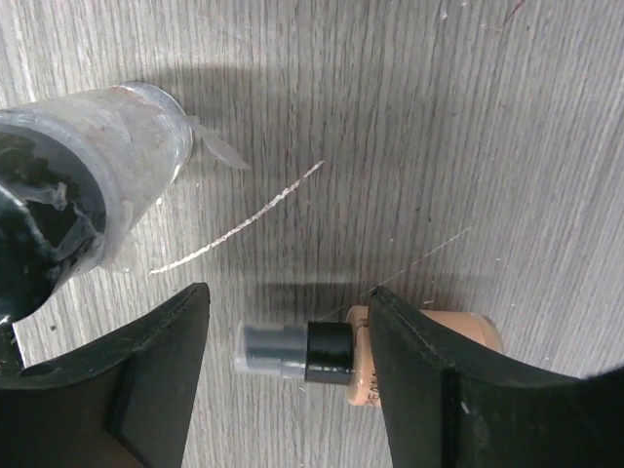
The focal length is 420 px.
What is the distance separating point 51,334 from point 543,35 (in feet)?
0.710

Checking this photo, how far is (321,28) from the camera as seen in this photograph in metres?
0.131

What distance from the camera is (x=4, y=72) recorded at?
13.2 cm

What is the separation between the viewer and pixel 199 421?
19.8 centimetres

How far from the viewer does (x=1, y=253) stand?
0.060m

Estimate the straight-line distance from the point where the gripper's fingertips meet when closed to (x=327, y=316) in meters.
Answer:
0.035

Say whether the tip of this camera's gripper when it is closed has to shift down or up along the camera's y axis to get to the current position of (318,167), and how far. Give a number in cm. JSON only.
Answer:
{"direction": "up", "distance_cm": 4.3}

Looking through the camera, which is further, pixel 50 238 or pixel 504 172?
pixel 504 172

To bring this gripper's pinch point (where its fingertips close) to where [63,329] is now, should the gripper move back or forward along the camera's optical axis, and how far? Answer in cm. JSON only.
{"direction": "forward", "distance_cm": 2.5}

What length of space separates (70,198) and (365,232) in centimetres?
11.1

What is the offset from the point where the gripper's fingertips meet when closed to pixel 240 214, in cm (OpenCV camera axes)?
(-1.7, -2.7, 0.7)

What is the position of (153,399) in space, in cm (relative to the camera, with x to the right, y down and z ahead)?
(-3.4, 3.6, 8.8)

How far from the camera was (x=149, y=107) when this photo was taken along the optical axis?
0.115m

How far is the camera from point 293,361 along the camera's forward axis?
14.5cm

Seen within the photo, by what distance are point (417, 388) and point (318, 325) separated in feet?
0.219

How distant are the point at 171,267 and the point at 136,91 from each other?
70 millimetres

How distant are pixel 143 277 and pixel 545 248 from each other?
6.22 inches

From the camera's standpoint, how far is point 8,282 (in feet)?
0.204

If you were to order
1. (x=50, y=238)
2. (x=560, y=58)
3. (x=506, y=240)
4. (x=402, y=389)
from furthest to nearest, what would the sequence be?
(x=506, y=240) → (x=560, y=58) → (x=402, y=389) → (x=50, y=238)

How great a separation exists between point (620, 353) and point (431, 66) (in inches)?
6.07

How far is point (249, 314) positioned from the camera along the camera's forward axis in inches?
6.85

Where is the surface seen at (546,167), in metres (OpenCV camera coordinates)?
(0.083, -0.024, 0.153)

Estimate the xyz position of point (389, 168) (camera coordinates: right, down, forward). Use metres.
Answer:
(0.027, -0.023, 0.151)

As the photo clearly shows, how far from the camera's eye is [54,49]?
130mm

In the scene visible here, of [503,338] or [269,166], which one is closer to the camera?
[269,166]

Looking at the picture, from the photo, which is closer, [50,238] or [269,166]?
[50,238]

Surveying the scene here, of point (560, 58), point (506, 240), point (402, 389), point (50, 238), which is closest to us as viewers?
point (50, 238)
